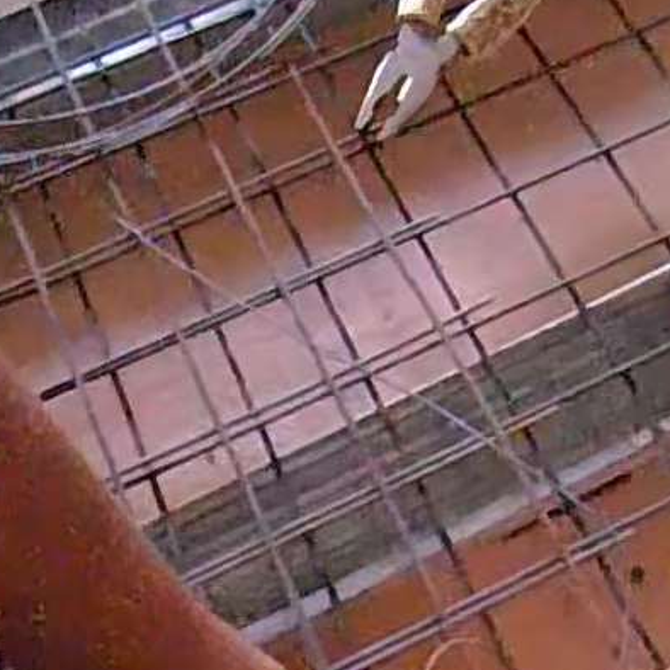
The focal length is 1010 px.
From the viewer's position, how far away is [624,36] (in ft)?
1.88

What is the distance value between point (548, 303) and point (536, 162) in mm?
83

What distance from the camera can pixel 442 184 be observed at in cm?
53.3

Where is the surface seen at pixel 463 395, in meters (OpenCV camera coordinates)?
(0.062, 0.028, 0.495)

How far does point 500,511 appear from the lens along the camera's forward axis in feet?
1.56

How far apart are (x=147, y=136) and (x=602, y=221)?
246mm

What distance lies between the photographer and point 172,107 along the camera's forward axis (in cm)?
54.0

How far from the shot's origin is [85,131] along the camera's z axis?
535 mm

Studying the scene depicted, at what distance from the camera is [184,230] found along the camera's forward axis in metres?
0.53

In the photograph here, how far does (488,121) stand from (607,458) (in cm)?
18.8

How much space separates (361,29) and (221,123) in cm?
9.3

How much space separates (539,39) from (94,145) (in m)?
0.25

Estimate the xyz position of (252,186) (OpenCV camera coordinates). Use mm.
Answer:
(-43, -79, 526)

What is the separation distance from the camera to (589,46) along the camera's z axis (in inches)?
22.21

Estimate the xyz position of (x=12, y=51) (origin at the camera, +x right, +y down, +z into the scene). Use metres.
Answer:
(-0.195, -0.172, 0.596)

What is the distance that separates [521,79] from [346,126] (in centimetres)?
10.2

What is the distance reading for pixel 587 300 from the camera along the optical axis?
0.51 metres

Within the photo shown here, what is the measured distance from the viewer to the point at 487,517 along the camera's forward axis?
0.48m
